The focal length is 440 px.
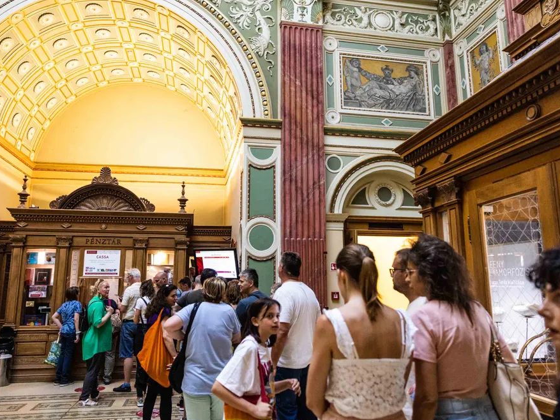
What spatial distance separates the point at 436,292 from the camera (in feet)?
6.40

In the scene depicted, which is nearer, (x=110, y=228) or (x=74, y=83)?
(x=110, y=228)

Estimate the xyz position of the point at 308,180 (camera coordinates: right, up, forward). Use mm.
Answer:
(594, 612, 9244)

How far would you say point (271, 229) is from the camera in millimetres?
8946

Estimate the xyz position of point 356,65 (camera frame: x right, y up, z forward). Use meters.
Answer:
(1.75, 3.30, 9.98)

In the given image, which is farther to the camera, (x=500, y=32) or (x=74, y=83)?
(x=74, y=83)

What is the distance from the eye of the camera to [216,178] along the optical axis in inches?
566

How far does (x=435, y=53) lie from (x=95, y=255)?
9.02 metres

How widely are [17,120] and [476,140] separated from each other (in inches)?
476

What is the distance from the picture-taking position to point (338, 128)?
378 inches

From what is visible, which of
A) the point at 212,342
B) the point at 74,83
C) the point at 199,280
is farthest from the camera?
the point at 74,83

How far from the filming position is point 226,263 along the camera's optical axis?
301 inches

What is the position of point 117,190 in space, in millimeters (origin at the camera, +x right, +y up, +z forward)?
(-3775, 452, 10290)

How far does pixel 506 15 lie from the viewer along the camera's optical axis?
7.97 metres

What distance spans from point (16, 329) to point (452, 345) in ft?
29.9

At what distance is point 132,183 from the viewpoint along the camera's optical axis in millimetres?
13988

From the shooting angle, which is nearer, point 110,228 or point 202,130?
point 110,228

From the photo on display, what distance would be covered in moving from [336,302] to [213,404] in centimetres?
600

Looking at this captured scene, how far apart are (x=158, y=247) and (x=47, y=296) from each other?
7.99 ft

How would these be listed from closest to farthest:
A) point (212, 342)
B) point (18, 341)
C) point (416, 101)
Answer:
point (212, 342)
point (18, 341)
point (416, 101)

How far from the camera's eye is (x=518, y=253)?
333cm

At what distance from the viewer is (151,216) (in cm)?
985

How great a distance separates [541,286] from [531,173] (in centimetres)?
223
